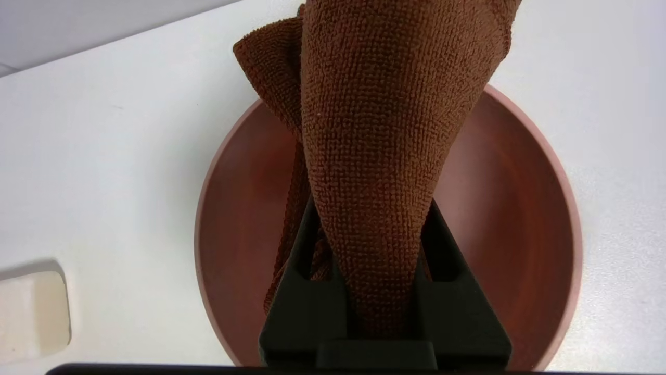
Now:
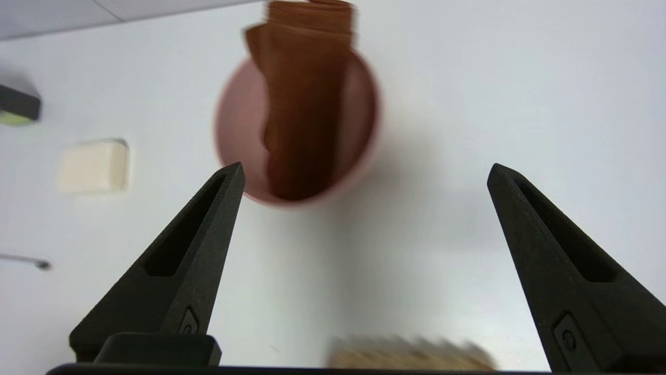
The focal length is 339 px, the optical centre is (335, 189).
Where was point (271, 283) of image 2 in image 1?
out of view
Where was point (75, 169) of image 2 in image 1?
out of view
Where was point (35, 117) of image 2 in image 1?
out of view
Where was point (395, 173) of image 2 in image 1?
hidden
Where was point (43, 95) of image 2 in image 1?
out of view
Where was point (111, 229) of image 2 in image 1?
out of view
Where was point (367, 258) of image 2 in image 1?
out of view
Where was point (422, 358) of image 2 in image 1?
out of view
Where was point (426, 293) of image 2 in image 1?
out of view
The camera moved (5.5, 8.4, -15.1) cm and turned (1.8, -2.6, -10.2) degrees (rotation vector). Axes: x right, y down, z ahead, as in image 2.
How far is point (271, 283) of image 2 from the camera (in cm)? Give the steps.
Same point in image 1: out of view, so can't triangulate
Depth ≈ 34.0 cm
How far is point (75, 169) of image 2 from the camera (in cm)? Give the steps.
Same point in image 1: out of view, so can't triangulate
Depth ≈ 40.7 cm
